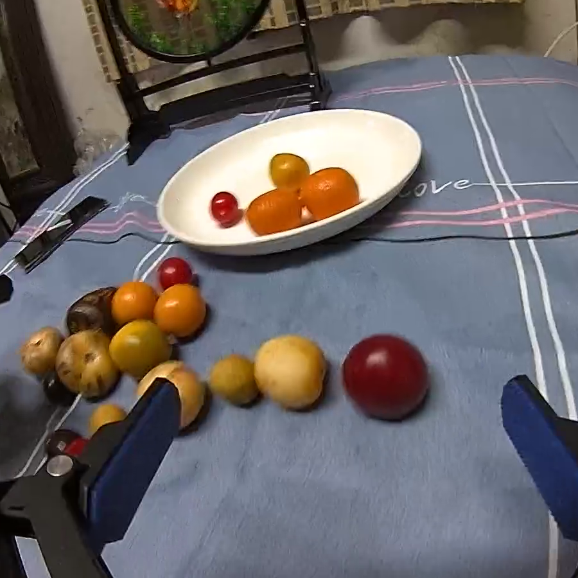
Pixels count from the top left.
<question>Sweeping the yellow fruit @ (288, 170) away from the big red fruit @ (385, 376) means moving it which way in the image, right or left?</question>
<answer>left</answer>
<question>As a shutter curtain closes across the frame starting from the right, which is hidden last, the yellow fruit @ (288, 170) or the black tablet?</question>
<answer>the black tablet</answer>
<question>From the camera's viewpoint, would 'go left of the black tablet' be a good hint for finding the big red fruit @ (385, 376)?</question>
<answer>no</answer>
